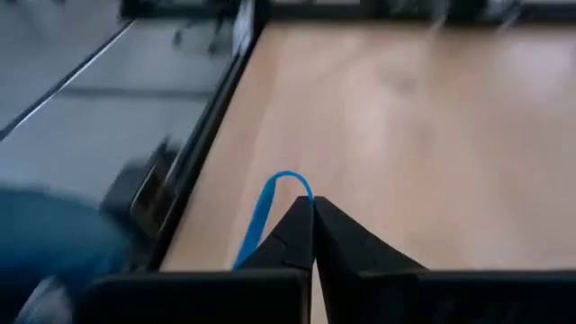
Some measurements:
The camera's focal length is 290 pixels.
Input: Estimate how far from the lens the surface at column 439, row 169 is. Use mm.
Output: Around 277 mm.
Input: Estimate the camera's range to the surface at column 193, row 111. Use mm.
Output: Maybe 1663 mm.
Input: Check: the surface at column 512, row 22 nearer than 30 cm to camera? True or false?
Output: false
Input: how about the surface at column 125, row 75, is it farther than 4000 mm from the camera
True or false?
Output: false
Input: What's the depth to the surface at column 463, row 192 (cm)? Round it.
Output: I'd estimate 26 cm.
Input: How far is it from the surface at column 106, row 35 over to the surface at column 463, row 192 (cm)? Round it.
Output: It comes to 306 cm.
